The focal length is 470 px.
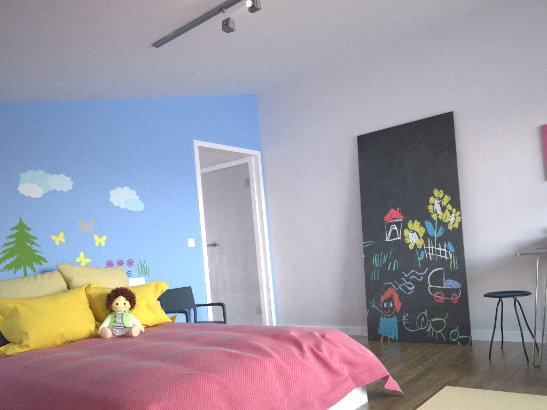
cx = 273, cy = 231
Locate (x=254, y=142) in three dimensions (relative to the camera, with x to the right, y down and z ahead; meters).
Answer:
(-0.23, -1.03, 5.52)

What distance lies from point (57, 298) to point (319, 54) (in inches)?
119

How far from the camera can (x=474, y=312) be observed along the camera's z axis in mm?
4113

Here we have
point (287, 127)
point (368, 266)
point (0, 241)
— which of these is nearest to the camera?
point (0, 241)

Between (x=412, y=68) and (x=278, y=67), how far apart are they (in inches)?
49.2

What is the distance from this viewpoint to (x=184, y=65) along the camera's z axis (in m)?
3.57

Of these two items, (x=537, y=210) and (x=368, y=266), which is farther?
(x=368, y=266)

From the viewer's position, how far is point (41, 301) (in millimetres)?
2862

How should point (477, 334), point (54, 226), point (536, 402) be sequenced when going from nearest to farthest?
point (536, 402) < point (54, 226) < point (477, 334)

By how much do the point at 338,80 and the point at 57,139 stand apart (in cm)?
280

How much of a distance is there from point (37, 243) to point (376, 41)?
3369 mm

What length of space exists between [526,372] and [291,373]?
5.70 feet

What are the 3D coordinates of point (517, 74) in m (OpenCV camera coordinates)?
(1.99, -1.28, 3.87)

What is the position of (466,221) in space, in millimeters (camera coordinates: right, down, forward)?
(1688, -81, 4146)

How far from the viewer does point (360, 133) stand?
4781 millimetres

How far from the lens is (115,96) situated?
405 cm

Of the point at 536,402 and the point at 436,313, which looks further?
the point at 436,313

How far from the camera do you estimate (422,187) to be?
4292 millimetres

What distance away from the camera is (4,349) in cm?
271

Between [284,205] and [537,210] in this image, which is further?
[284,205]

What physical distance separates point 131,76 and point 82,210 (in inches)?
44.1

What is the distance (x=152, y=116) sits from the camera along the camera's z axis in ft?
14.5

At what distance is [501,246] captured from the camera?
13.0 feet
